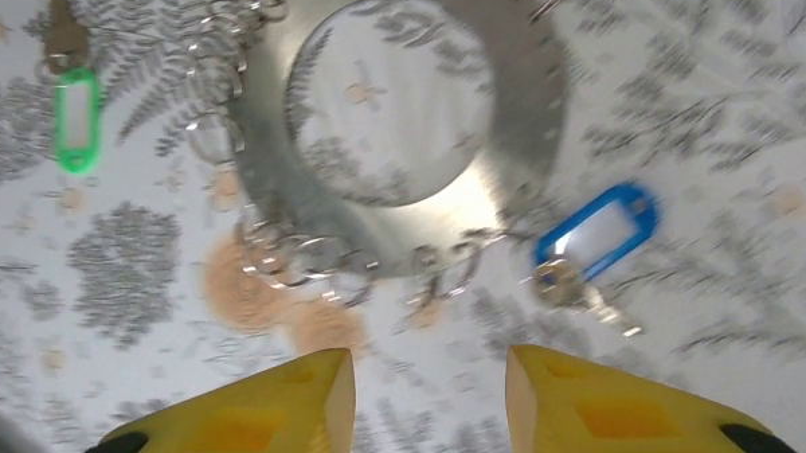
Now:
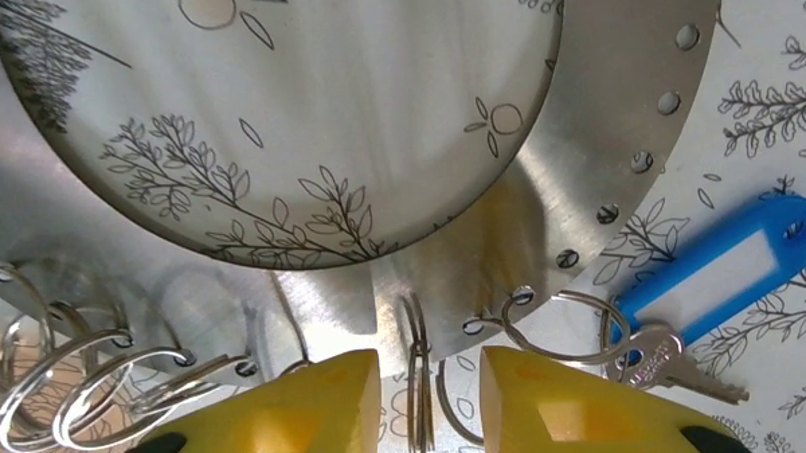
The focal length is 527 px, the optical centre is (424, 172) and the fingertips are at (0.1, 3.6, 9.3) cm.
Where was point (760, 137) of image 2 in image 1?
[609, 155]
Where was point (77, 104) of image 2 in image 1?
[303, 131]
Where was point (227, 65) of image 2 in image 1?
[359, 117]
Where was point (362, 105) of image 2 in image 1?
[409, 134]
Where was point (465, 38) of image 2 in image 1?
[453, 107]
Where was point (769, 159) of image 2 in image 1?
[616, 167]
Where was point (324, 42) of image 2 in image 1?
[397, 109]
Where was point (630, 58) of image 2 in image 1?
[527, 114]
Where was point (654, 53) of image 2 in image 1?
[539, 111]
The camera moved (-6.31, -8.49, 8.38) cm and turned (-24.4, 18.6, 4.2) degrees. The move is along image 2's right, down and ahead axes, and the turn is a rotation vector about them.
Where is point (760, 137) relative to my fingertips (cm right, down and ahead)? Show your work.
In image 1: (609, 155)
Lens distortion: small
Without the rotation = (609, 155) rotated by (24.4, -18.6, -4.2) degrees = (428, -90)
Shift in x = 428 - 760 = -332 px
Pixels from centre = 428 - 424 = 4 px
Depth = (focal length · move right - pixels from centre · move ahead) / shift = (527 · (-6.31) - 4 · 8.38) / (-332) = (-3325.37 - 33.52) / (-332) = -3358.89 / (-332) = 10.1 cm
Right of the camera = (x - centre x) · depth / focal length = (760 - 424) · 10.1 / 527 = 6.4 cm
Down from the camera = (y - centre y) · depth / focal length = (137 - 172) · 10.1 / 527 = -0.7 cm
From the fingertips = (right, down, depth) - fingertips = (6.4, -0.7, 10.1) - (0.1, 3.6, 9.3) = (6.3, -4.3, 0.8) cm
Between the fingers? no
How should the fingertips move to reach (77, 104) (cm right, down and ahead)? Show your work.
In image 1: (303, 131)
Lens distortion: small
Without the rotation = (303, 131) rotated by (24.4, -18.6, -4.2) degrees = (48, -128)
Shift in y = -128 - 104 = -232 px
Pixels from centre = -128 - 172 = -300 px
Depth = (focal length · move down - pixels from centre · move ahead) / shift = (527 · (-8.49) - (-300) · 8.38) / (-232) = (-4474.23 - (-2514)) / (-232) = -1960.23 / (-232) = 8.4 cm
Right of the camera = (x - centre x) · depth / focal length = (77 - 424) · 8.4 / 527 = -5.5 cm
Down from the camera = (y - centre y) · depth / focal length = (104 - 172) · 8.4 / 527 = -1.1 cm
From the fingertips = (right, down, depth) - fingertips = (-5.5, -1.1, 8.4) - (0.1, 3.6, 9.3) = (-5.6, -4.7, -0.9) cm
Between the fingers? no
